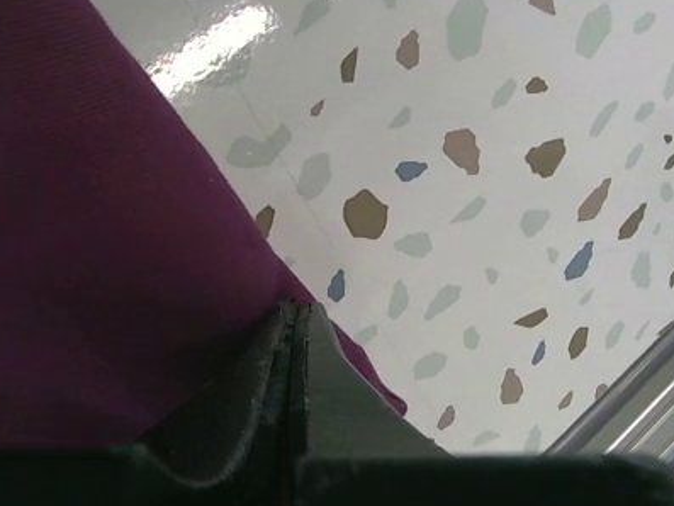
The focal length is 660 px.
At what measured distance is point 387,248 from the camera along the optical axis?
219 mm

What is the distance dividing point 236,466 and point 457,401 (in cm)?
21.4

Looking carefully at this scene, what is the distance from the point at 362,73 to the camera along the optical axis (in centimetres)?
18.7

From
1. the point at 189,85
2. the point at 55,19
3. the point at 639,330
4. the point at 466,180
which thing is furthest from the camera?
the point at 639,330

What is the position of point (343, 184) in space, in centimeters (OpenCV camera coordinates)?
(0.2, -2.1, 19.9)

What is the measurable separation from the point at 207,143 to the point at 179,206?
40 mm

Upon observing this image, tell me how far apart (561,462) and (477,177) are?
0.652ft

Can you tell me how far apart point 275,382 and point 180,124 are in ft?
0.210

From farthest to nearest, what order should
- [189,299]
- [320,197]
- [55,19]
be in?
[320,197] > [189,299] > [55,19]

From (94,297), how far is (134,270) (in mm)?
10

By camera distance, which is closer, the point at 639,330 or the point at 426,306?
the point at 426,306

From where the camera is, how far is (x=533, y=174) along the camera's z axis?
24.0 centimetres

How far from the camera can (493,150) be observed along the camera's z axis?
22.5 cm

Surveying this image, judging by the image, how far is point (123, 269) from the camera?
0.454ft

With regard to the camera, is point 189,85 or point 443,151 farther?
point 443,151

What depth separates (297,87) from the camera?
0.587 feet

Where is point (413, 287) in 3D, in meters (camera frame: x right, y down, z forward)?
(0.026, 0.012, 0.232)

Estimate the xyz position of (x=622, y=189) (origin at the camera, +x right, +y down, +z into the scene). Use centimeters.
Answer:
(11.8, -2.6, 27.1)

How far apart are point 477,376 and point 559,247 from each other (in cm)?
6.1

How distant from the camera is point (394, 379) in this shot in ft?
0.805

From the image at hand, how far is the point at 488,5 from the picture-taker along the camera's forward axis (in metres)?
0.200

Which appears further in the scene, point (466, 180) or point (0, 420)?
point (466, 180)

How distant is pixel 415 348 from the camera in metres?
0.244
